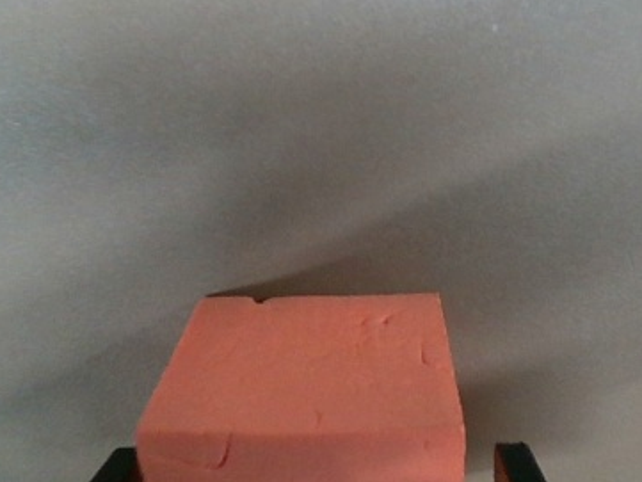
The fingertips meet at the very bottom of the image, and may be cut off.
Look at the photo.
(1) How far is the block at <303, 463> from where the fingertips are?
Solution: 2.1 inches
